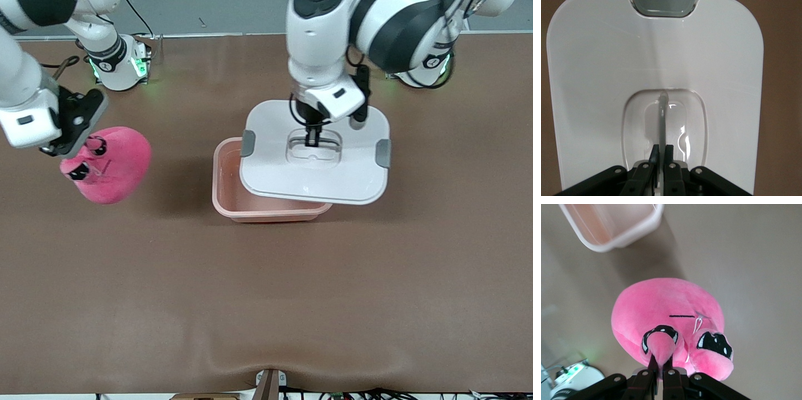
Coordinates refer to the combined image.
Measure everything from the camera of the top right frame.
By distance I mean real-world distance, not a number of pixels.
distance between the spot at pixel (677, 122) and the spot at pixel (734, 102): 7.4 cm
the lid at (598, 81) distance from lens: 17.3 cm
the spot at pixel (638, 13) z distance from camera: 16.3 cm
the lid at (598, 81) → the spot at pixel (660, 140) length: 9.4 cm
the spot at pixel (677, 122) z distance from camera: 19.4 cm
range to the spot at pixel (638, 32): 16.8 cm
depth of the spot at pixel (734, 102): 19.5 cm
